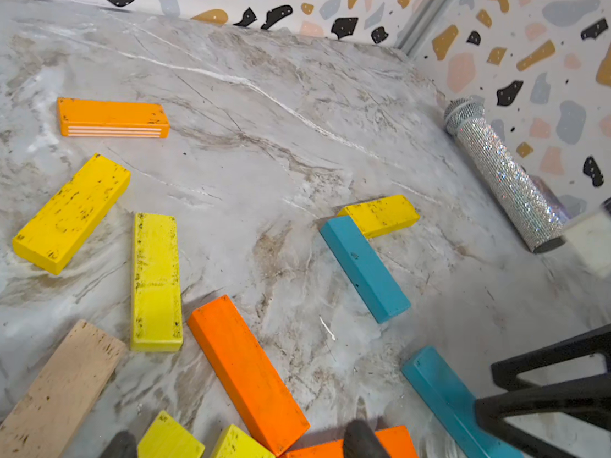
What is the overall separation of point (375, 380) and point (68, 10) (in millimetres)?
435

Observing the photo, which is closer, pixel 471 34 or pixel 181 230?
pixel 181 230

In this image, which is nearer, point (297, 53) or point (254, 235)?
point (254, 235)

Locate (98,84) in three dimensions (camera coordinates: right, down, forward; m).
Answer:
(-0.187, -0.122, 0.305)

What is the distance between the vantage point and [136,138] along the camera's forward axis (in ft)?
0.96

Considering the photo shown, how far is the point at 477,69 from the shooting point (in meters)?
0.73

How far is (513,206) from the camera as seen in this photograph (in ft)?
1.69

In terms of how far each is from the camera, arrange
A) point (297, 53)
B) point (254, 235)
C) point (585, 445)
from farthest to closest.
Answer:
1. point (297, 53)
2. point (585, 445)
3. point (254, 235)

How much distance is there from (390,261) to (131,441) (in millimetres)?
305

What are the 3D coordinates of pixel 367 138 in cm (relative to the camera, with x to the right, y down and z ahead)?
(6.9, -10.3, 48.4)

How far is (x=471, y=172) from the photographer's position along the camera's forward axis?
564mm

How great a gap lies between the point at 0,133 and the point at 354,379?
0.30 meters

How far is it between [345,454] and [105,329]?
0.535 feet

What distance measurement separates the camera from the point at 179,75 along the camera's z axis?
373 millimetres

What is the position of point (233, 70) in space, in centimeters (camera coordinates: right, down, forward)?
(-8.7, -17.3, 42.8)

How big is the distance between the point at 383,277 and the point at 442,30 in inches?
23.55

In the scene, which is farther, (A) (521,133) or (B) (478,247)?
(A) (521,133)

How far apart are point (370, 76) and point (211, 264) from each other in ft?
1.47

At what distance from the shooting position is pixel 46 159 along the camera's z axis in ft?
0.78

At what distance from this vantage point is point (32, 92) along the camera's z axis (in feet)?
0.87

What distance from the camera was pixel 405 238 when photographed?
39.8cm

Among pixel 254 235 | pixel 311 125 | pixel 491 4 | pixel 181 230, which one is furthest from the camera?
pixel 491 4

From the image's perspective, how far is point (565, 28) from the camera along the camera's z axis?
25.18 inches
